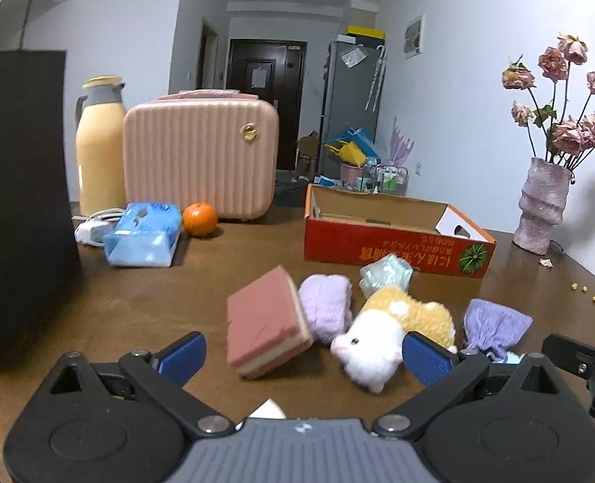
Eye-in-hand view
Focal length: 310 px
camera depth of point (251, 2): 138 in
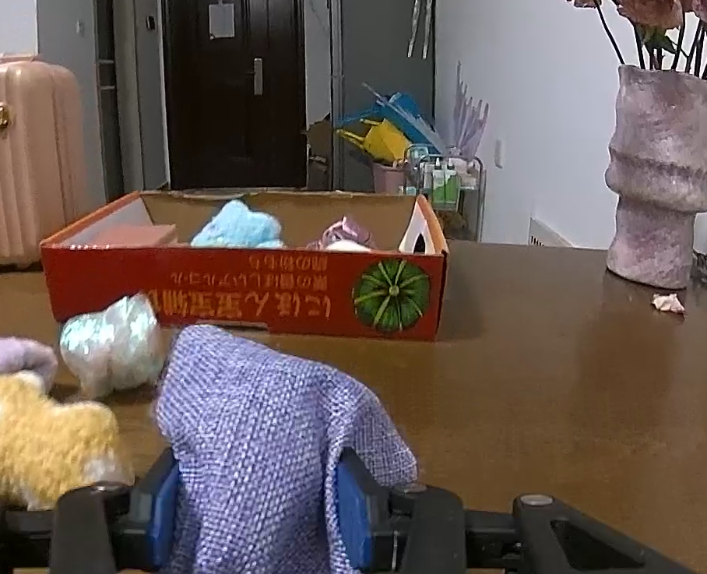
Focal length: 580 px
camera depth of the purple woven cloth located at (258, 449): 5 in
